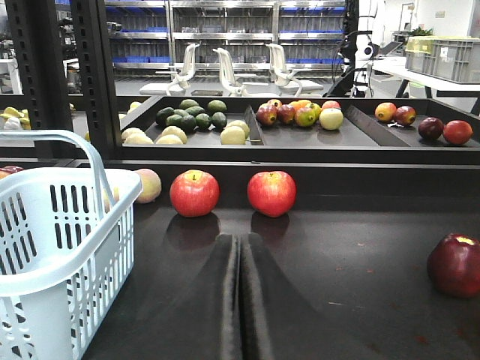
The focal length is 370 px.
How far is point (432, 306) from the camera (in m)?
0.502
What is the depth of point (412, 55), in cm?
243.0
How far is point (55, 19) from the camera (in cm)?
82.0
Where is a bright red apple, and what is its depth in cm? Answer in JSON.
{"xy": [194, 193], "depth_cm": 69.9}
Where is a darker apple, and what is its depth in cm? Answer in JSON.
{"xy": [454, 264], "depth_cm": 49.3}
